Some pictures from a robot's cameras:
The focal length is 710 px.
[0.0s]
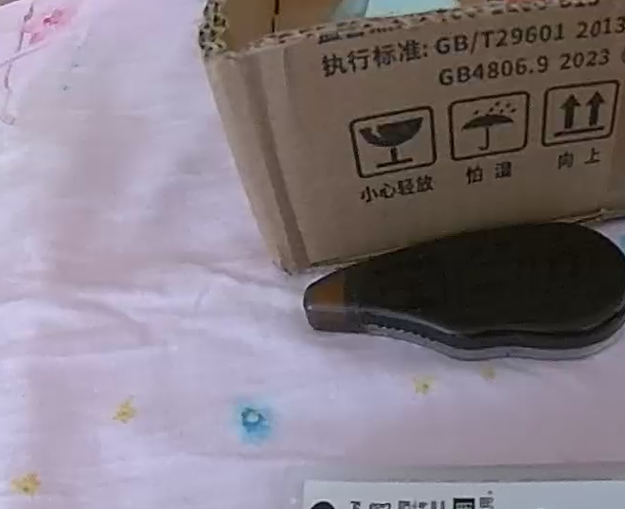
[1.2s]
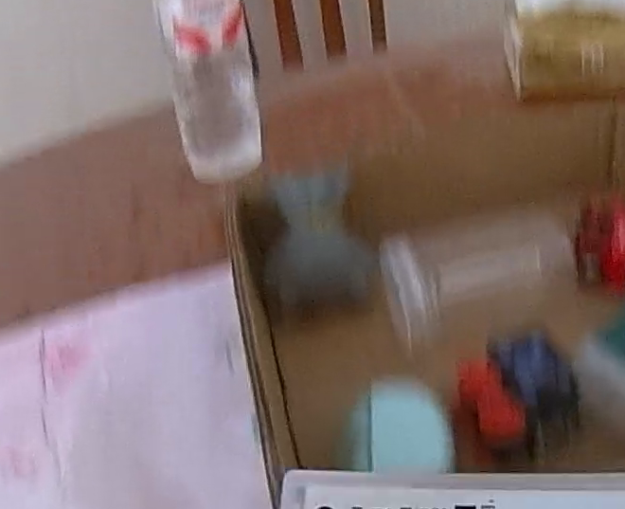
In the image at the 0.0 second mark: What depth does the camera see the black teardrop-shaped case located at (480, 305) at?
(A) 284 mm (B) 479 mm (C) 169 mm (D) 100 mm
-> (C) 169 mm
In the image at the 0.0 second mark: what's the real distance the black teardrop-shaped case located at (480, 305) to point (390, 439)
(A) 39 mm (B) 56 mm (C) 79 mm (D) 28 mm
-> (A) 39 mm
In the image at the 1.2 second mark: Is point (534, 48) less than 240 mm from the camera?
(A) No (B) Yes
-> (A) No
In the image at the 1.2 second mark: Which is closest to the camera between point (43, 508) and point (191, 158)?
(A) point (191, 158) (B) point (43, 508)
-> (B) point (43, 508)
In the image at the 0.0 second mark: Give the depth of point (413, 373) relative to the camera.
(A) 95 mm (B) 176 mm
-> (B) 176 mm
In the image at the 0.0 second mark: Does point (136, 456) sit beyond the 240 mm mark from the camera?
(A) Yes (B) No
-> (B) No
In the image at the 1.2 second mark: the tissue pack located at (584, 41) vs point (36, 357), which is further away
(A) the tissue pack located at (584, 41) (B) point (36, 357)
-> (A) the tissue pack located at (584, 41)
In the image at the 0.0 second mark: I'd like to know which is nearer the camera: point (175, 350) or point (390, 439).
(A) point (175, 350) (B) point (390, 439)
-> (B) point (390, 439)
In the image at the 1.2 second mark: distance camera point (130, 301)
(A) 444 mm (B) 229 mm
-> (A) 444 mm
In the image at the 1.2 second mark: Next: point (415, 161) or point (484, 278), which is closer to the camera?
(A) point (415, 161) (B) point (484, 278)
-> (B) point (484, 278)
